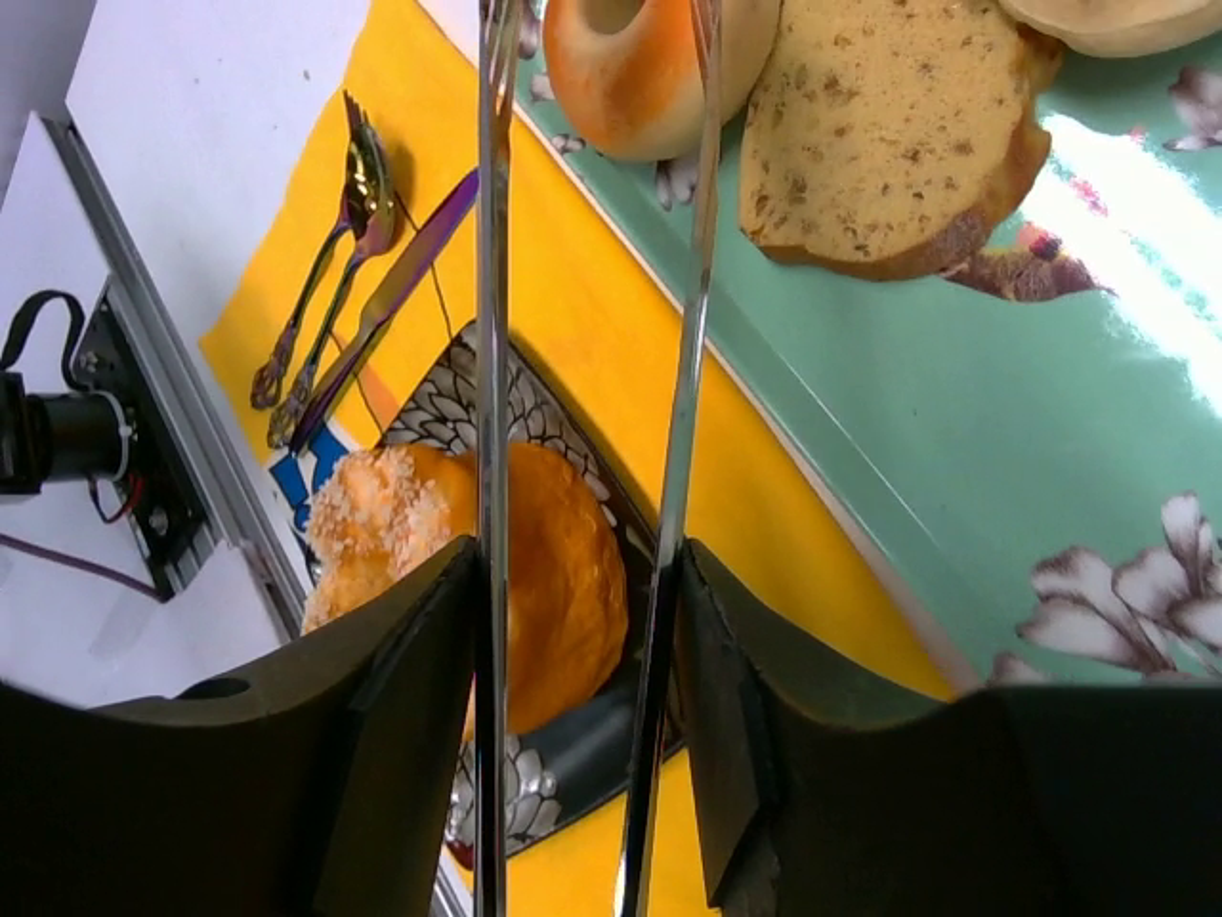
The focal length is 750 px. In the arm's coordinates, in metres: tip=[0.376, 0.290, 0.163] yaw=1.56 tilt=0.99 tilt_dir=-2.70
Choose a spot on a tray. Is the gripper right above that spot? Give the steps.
Tray: pixel (1003, 415)
Going straight down, the gripper lands at: (810, 506)
Error right in the image ≈ 0.061 m
Error up in the image ≈ 0.032 m
Image right, in the arm's axes = (cos(yaw), sin(yaw)) = (cos(1.56), sin(1.56)) = (0.011, 1.000)
Image up, in the arm's axes = (-sin(yaw), cos(yaw)) = (-1.000, 0.011)
Move = error right × image right + error up × image up = 0.061 × (0.011, 1.000) + 0.032 × (-1.000, 0.011) = (-0.031, 0.061) m
Target = tip + move = (0.376, 0.290) + (-0.031, 0.061) = (0.345, 0.351) m
Distance to move = √((-0.031)² + 0.061²) = 0.068 m
Lined up (within 0.02 m)? 0.068 ≥ 0.02, so no
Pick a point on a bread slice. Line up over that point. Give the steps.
Bread slice: pixel (892, 142)
Going straight down, the gripper lands at: (810, 506)
Error right in the image ≈ 0.032 m
Error up in the image ≈ 0.111 m
Image right, in the arm's axes = (cos(yaw), sin(yaw)) = (cos(1.56), sin(1.56)) = (0.011, 1.000)
Image up, in the arm's axes = (-sin(yaw), cos(yaw)) = (-1.000, 0.011)
Move = error right × image right + error up × image up = 0.032 × (0.011, 1.000) + 0.111 × (-1.000, 0.011) = (-0.111, 0.033) m
Target = tip + move = (0.376, 0.290) + (-0.111, 0.033) = (0.265, 0.323) m
Distance to move = √((-0.111)² + 0.033²) = 0.116 m
Already lined up (within 0.02 m)? 0.116 ≥ 0.02, so no
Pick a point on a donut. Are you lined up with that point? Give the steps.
Donut: pixel (621, 56)
Going straight down, the gripper lands at: (810, 506)
Error right in the image ≈ -0.047 m
Error up in the image ≈ 0.146 m
Image right, in the arm's axes = (cos(yaw), sin(yaw)) = (cos(1.56), sin(1.56)) = (0.011, 1.000)
Image up, in the arm's axes = (-sin(yaw), cos(yaw)) = (-1.000, 0.011)
Move = error right × image right + error up × image up = -0.047 × (0.011, 1.000) + 0.146 × (-1.000, 0.011) = (-0.147, -0.045) m
Target = tip + move = (0.376, 0.290) + (-0.147, -0.045) = (0.229, 0.245) m
Distance to move = √((-0.147)² + (-0.045)²) = 0.154 m
Lined up (within 0.02 m)? 0.154 ≥ 0.02, so no
